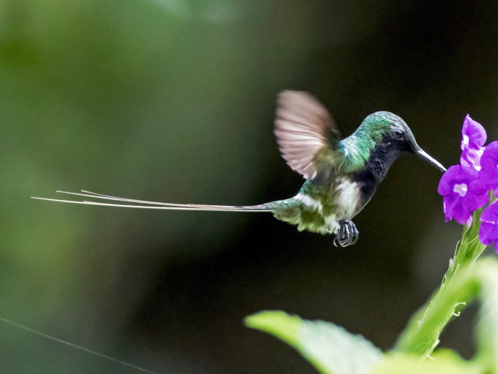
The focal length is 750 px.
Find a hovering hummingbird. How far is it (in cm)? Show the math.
Pixel: (317, 165)
Edge pixels: (40, 198), (419, 147)
Size in pixels = sqrt((419 - 40)^2 + (198 - 147)^2) = 382 px
Actual size: about 11.0 cm
Distance = focal length * actual size / size in pixels = 750 * 11.0 / 382 = 21.6 cm
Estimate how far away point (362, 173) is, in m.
0.213
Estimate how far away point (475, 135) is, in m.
0.186
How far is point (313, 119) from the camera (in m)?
0.193
